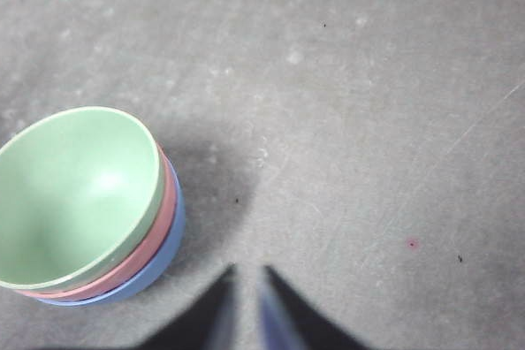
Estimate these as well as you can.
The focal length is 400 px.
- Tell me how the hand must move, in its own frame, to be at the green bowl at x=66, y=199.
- 161 mm to the left, 59 mm down, 214 mm forward
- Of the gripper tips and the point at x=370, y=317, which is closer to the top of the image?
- the gripper tips
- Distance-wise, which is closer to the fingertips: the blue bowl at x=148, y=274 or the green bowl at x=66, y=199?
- the blue bowl
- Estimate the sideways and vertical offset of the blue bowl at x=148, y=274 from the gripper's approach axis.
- 74 mm to the left, 89 mm down
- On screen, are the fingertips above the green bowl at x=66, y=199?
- no
